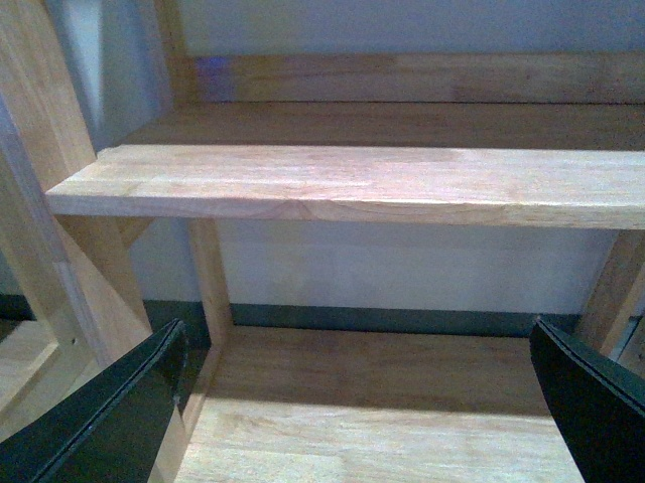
Operator: Determine whether the gripper is lined up with the bare wooden shelf board at [353, 185] to a tolerance of 1.8 cm. Return a boolean.
Robot: False
Operator: Forward distance along the gripper's pointing direction, fingertips to the bare wooden shelf board at [353, 185]?
Robot: Still 19.1 cm.
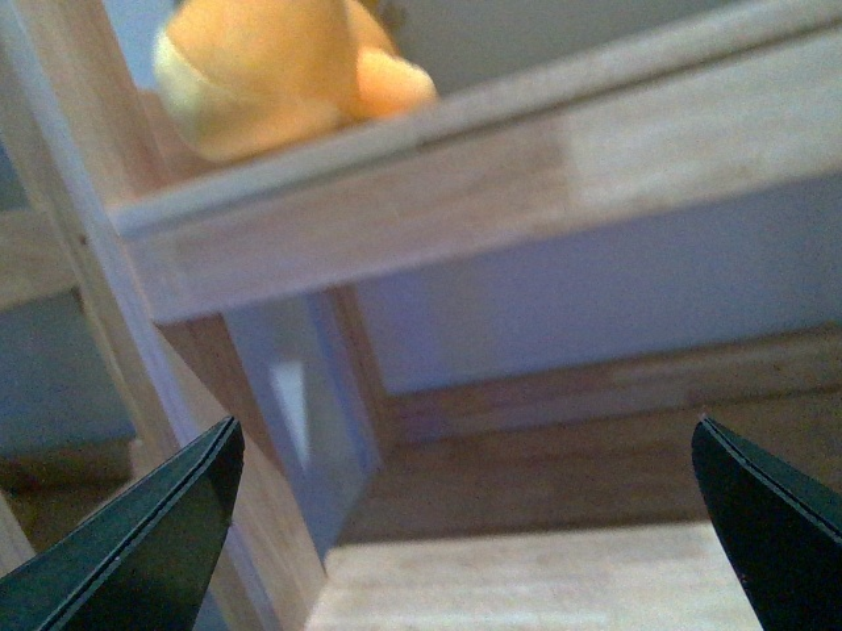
Operator: Determine whether the gripper is lined up with the wooden shelf board at [526, 158] to a tolerance of 2 cm. Return a boolean.
Robot: False
Operator: Forward distance along the gripper's pointing direction, fingertips to the orange-yellow plush toy at [275, 67]?
Robot: Still 21.1 cm.
